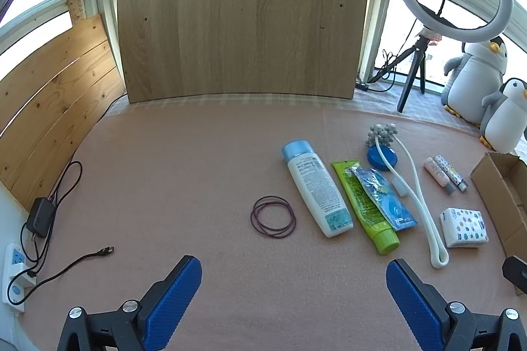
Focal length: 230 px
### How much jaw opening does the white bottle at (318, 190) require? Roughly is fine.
approximately 44 mm

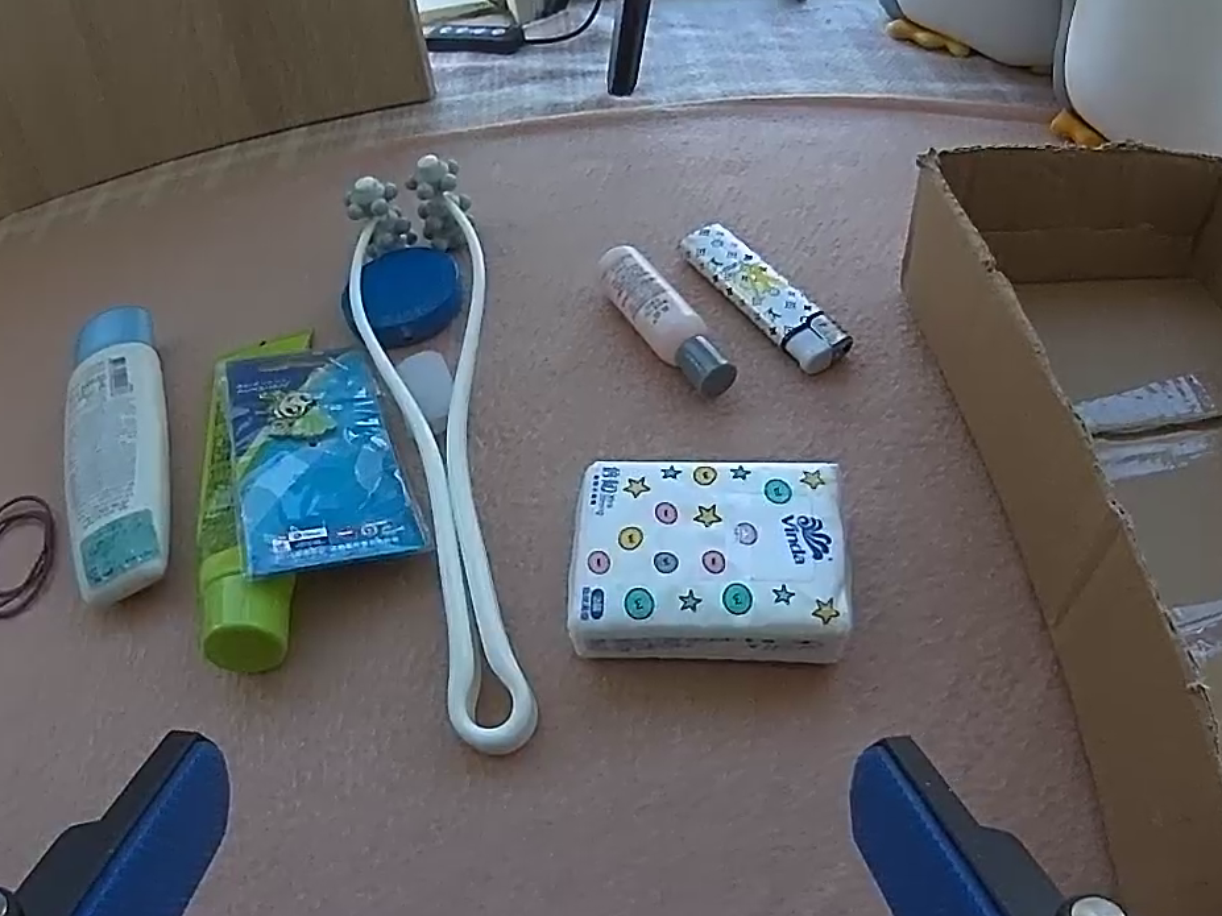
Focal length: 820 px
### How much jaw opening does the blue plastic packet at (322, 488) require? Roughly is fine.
approximately 55 mm

